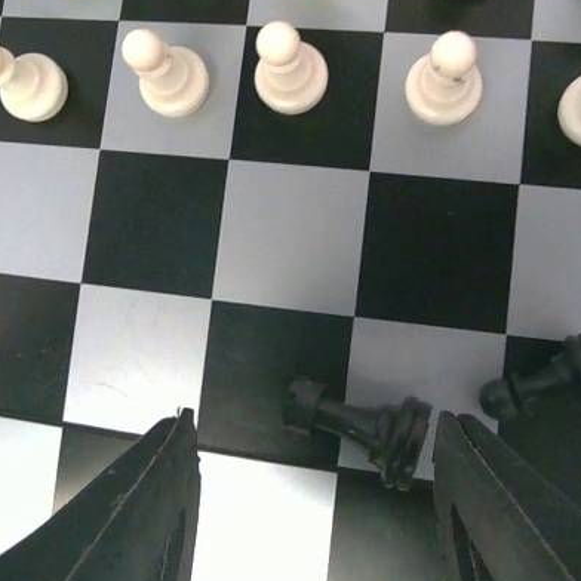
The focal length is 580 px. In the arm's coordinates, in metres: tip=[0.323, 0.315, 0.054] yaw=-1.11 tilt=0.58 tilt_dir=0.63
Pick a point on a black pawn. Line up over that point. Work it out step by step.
Black pawn: at (389, 432)
Going straight down, the gripper lands at: (327, 421)
Offset right in the image ≈ 0.012 m
Offset up in the image ≈ -0.001 m
Image right, in the arm's axes = (cos(yaw), sin(yaw)) = (cos(-1.11), sin(-1.11)) = (0.445, -0.896)
Image up, in the arm's axes = (-sin(yaw), cos(yaw)) = (0.896, 0.445)
Move = offset right × image right + offset up × image up = 0.012 × (0.445, -0.896) + (-0.001) × (0.896, 0.445) = (0.004, -0.011) m
Goal = tip + move = (0.323, 0.315) + (0.004, -0.011) = (0.327, 0.304) m
Length of the move = √(0.004² + (-0.011)²) = 0.012 m
Lined up to begin with (within 0.02 m)? 0.012 < 0.02, so yes
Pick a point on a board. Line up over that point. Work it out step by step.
Board: at (62, 280)
Going straight down, the gripper lands at: (327, 421)
Offset right in the image ≈ -0.061 m
Offset up in the image ≈ 0.029 m
Image right, in the arm's axes = (cos(yaw), sin(yaw)) = (cos(-1.11), sin(-1.11)) = (0.445, -0.896)
Image up, in the arm's axes = (-sin(yaw), cos(yaw)) = (0.896, 0.445)
Move = offset right × image right + offset up × image up = -0.061 × (0.445, -0.896) + 0.029 × (0.896, 0.445) = (-0.001, 0.068) m
Goal = tip + move = (0.323, 0.315) + (-0.001, 0.068) = (0.322, 0.383) m
Length of the move = √((-0.001)² + 0.068²) = 0.068 m
Lined up to begin with (within 0.02 m)? 0.068 ≥ 0.02, so no
